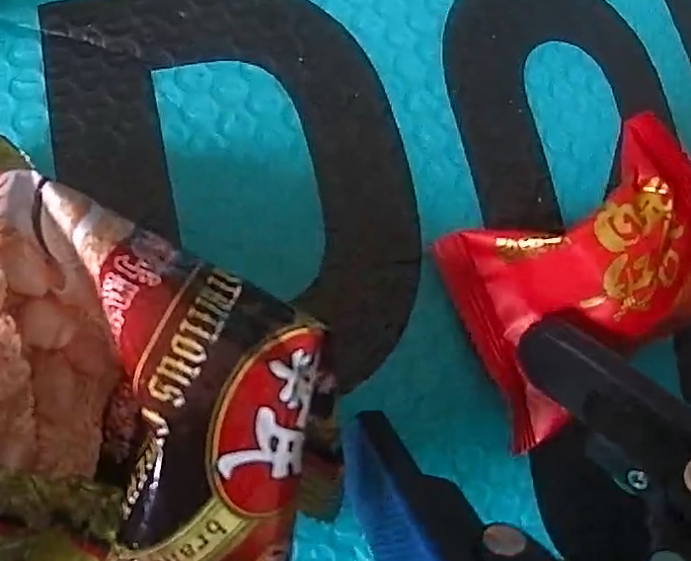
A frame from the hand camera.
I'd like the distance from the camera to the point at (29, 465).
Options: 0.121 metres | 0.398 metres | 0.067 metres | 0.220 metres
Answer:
0.067 metres
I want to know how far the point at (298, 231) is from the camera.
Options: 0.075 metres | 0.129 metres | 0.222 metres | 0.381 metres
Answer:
0.129 metres
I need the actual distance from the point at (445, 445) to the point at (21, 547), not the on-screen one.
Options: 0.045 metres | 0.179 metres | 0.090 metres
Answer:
0.090 metres
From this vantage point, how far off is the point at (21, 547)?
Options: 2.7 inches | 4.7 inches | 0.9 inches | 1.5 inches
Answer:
2.7 inches
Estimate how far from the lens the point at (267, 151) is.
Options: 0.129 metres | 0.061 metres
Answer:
0.129 metres
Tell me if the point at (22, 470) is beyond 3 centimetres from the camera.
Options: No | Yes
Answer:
Yes
